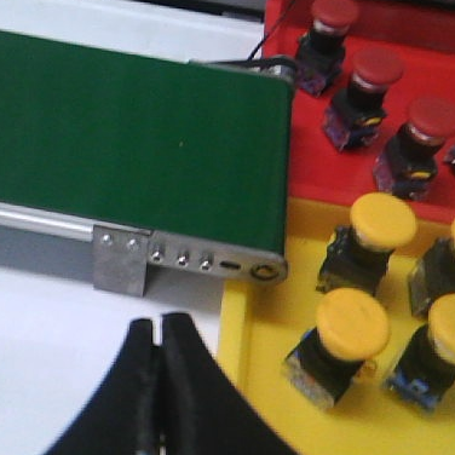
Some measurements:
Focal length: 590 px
The physical width of the yellow button at (351, 322) comes out to 37 mm.
In this image, the depth of the yellow button at (351, 322) is roughly 308 mm.
